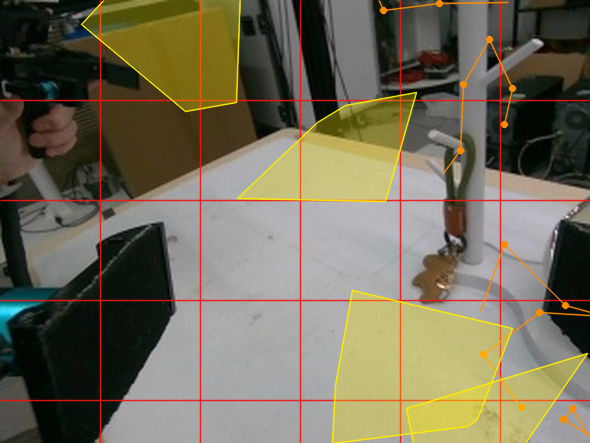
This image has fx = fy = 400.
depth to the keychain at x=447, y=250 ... 0.393 metres
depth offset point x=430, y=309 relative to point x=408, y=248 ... -0.083 metres
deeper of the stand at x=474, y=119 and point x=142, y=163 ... point x=142, y=163
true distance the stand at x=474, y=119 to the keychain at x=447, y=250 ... 0.138 metres
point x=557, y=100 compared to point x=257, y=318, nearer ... point x=257, y=318
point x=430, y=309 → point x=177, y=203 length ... 0.480 metres
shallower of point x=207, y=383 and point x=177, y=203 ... point x=207, y=383
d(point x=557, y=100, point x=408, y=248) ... 1.514 metres
